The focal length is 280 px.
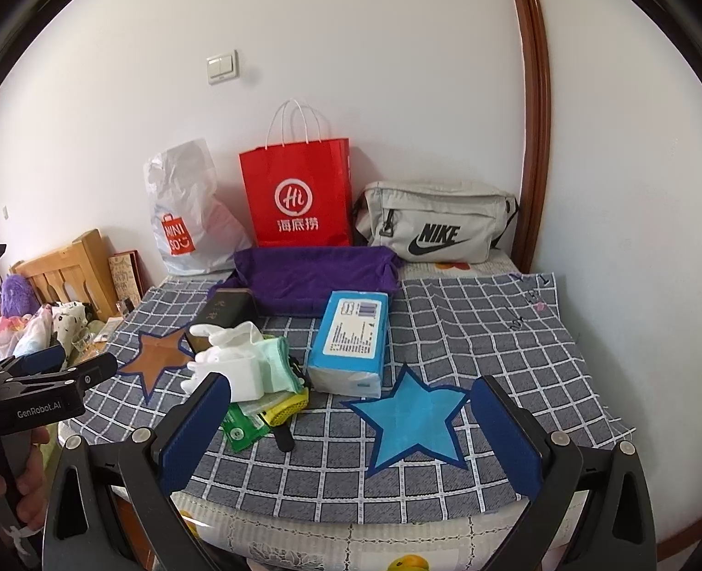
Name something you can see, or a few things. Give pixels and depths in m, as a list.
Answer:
- grey checked cloth (483, 349): 0.396 m
- purple towel (318, 276): 0.600 m
- blue tissue pack (352, 345): 0.352 m
- grey pouch (437, 221): 0.589 m

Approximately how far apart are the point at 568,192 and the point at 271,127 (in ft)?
2.465

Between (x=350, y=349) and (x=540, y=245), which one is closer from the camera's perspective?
(x=350, y=349)

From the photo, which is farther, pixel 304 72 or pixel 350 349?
pixel 304 72

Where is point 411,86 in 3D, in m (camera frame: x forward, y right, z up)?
(0.555, 0.147, 0.489)

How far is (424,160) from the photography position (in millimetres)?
657

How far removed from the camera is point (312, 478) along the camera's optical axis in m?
0.255

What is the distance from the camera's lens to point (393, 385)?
14.29 inches

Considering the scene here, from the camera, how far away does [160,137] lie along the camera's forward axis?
61.3cm

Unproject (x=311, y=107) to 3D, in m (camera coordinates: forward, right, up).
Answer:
(0.594, -0.097, 0.439)

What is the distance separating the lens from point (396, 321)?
47.0 centimetres

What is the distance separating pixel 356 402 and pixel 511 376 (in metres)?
0.227

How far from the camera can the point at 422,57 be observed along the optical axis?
1.675 ft

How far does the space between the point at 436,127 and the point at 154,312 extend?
0.805 metres

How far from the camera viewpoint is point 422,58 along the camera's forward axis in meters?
0.512

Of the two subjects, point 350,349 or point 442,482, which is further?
point 350,349

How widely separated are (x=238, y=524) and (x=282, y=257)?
0.555 m

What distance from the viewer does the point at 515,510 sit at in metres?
0.192
